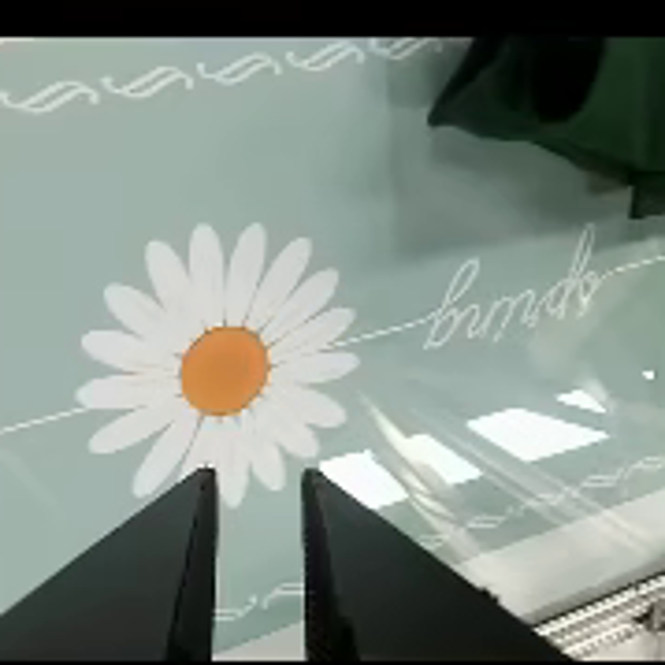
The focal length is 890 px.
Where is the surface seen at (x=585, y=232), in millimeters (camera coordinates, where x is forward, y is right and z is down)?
(424, 117, -46)

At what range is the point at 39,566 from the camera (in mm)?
344

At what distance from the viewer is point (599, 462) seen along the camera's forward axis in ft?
1.550

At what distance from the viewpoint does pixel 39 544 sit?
342 millimetres

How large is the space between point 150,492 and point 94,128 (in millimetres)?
145

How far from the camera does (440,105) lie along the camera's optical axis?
1.160 ft

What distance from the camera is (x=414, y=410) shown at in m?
0.408

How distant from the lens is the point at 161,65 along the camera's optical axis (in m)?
0.314

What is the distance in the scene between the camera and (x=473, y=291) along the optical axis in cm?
40.5

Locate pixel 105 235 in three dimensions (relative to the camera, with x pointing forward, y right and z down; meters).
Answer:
(0.322, -0.082, -0.035)

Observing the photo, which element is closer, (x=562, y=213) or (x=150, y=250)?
(x=150, y=250)

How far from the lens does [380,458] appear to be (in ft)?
1.337

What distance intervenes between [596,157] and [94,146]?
0.703 feet

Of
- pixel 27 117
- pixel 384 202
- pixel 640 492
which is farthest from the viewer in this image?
pixel 640 492

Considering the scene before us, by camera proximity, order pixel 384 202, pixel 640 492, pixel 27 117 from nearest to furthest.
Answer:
pixel 27 117
pixel 384 202
pixel 640 492

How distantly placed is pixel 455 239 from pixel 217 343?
11.5cm

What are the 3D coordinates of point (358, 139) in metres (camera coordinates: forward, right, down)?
(0.357, 0.010, -0.076)

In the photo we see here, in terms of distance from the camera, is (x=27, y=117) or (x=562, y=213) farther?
(x=562, y=213)

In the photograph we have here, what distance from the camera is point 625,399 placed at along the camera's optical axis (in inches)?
18.40

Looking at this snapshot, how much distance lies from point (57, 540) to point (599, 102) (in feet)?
0.858

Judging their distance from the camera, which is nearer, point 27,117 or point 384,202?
point 27,117

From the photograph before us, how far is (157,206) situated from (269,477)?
12.8 centimetres

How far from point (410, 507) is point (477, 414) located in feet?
0.178
